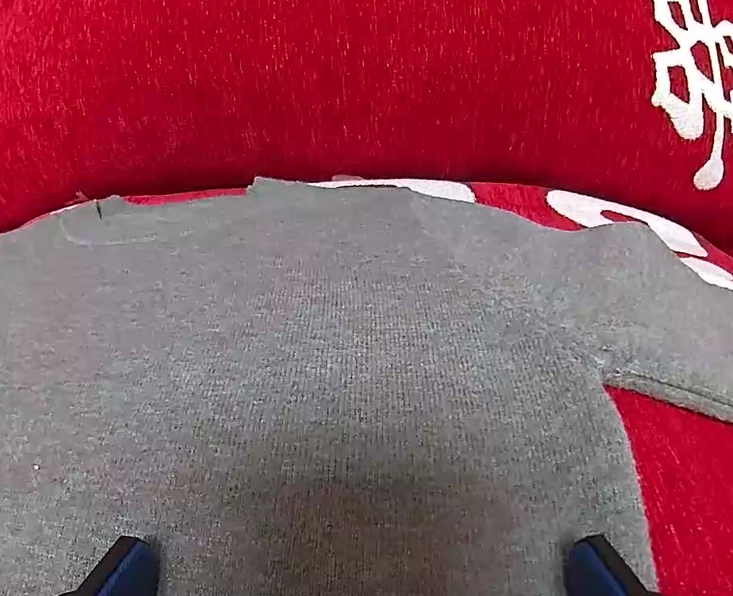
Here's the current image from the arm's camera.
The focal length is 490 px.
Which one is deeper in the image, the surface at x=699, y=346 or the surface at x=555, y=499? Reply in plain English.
the surface at x=699, y=346
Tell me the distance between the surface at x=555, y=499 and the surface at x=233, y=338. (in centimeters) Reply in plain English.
Around 12.0 centimeters, point to point.
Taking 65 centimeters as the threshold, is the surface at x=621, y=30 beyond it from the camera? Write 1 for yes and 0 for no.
0
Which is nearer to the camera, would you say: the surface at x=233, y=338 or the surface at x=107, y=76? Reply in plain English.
Should be the surface at x=233, y=338.
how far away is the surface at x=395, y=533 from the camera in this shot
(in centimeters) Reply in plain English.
The surface at x=395, y=533 sits about 10.5 centimeters away.
